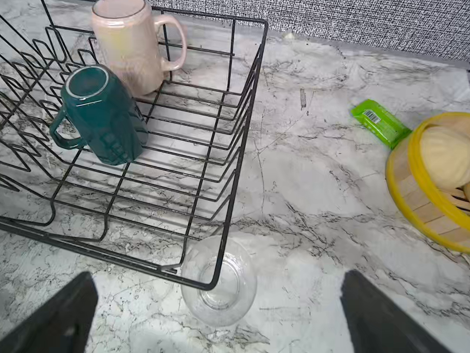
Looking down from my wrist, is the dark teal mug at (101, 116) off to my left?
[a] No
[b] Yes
b
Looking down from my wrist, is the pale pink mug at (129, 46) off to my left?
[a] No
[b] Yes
b
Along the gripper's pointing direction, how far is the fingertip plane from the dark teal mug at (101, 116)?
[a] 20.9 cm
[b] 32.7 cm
a
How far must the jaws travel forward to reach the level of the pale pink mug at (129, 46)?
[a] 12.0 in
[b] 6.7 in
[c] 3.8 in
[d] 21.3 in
a
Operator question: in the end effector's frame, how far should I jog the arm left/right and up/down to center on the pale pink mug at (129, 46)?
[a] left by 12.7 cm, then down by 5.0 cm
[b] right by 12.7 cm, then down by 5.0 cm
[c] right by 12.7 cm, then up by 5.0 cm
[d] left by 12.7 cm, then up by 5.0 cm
d
